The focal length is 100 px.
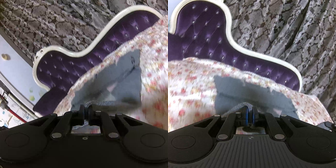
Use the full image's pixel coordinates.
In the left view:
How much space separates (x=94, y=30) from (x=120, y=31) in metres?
0.20

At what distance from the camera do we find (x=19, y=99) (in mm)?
856

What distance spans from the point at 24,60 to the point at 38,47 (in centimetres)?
26.8

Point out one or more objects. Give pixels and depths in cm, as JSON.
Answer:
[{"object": "pale wall", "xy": [4, 64], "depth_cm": 82.4}]

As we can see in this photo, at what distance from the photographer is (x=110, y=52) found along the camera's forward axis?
0.64m

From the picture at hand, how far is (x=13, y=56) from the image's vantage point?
91.7cm

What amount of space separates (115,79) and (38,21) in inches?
33.21

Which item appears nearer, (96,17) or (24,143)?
(24,143)

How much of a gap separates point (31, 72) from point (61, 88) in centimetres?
45.1

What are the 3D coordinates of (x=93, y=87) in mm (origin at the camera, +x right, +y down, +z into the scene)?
(45, 18, 466)

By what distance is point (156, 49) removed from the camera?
0.822 feet

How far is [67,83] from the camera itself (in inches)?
36.38

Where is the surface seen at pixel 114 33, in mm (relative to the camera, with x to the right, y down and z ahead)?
(200, -335, 555)

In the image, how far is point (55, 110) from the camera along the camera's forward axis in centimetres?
75.8

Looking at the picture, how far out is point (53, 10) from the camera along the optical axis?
0.61m

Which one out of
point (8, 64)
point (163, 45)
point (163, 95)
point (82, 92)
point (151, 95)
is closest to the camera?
point (163, 95)

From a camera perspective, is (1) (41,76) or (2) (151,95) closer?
(2) (151,95)

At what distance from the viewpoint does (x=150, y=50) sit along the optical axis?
0.28 metres
